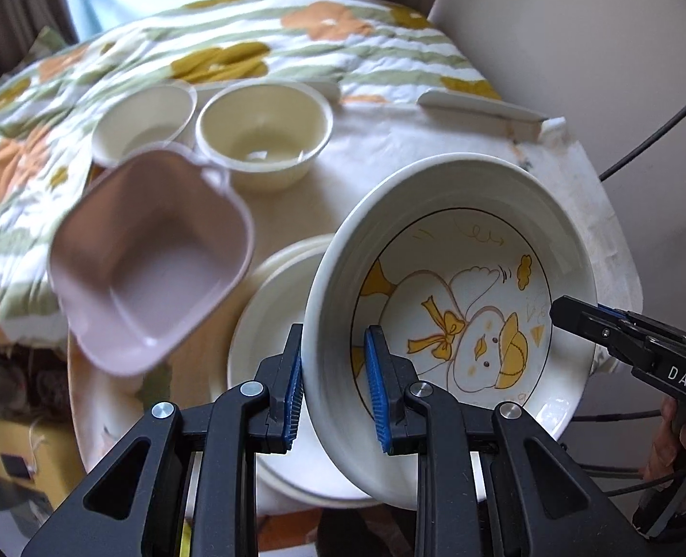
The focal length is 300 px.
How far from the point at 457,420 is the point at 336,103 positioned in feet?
1.086

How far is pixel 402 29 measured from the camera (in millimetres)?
749

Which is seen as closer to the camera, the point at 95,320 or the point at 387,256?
the point at 387,256

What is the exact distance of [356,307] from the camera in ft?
0.420

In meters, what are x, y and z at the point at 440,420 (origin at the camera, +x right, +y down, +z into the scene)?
(0.024, 0.036, 0.066)

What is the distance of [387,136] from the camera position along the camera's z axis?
0.998ft

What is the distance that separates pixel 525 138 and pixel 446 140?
0.176 meters

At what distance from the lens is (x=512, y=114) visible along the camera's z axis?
353 millimetres

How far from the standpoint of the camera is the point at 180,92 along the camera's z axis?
216 millimetres

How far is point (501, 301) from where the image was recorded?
144 millimetres

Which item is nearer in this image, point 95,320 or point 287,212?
point 95,320

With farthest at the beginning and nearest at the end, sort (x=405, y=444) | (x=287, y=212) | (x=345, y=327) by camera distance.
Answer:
(x=287, y=212), (x=345, y=327), (x=405, y=444)

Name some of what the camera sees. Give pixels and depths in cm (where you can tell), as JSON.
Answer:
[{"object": "yellow duck drawing", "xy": [458, 311], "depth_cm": 13.8}, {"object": "flowered quilt", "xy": [23, 166]}, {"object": "pink square bowl", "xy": [143, 262], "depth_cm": 21.1}]

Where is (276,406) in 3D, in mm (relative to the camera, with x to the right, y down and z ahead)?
(-18, 35, 75)

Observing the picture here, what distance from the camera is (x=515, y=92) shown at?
0.742 meters

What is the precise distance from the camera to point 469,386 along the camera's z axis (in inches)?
5.23

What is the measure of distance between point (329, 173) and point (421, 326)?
0.192m

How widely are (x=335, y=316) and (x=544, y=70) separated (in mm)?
1027
